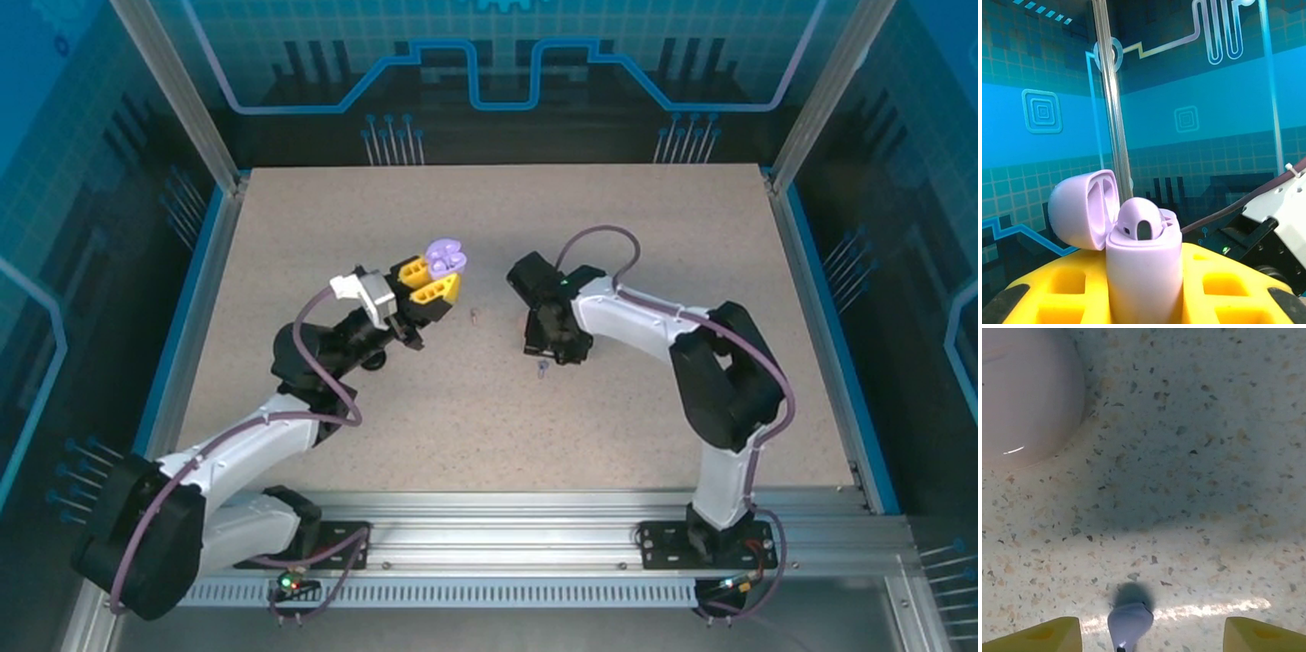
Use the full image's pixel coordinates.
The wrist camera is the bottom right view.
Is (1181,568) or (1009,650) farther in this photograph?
(1181,568)

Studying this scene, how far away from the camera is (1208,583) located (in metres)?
0.122

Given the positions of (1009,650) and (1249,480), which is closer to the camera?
(1009,650)

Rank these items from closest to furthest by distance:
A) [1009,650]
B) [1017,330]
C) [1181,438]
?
1. [1009,650]
2. [1017,330]
3. [1181,438]

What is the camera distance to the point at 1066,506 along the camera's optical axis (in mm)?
121

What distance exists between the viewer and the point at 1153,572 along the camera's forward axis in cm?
12.3

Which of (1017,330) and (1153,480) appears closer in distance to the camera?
(1017,330)

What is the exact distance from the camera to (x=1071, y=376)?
0.318 feet

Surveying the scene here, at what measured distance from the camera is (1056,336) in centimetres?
9.5

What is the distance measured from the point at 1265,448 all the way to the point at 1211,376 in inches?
1.13

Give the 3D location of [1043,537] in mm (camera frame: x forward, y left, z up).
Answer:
(124, 37, -17)

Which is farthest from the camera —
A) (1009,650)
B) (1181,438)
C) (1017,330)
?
(1181,438)

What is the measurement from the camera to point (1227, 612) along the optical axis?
0.124 m

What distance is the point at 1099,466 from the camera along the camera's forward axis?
0.117 m

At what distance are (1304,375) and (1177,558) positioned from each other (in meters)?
0.072

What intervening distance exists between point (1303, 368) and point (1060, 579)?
10.9 cm

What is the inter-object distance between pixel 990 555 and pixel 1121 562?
0.163ft

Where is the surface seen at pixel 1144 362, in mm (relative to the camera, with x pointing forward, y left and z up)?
(110, 0, 40)

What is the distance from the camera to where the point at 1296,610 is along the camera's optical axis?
121 mm

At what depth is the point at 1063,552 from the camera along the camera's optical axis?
0.125 metres

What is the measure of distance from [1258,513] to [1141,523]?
0.040 meters

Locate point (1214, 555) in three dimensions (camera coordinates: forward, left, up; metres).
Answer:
(0.120, -0.025, -0.023)
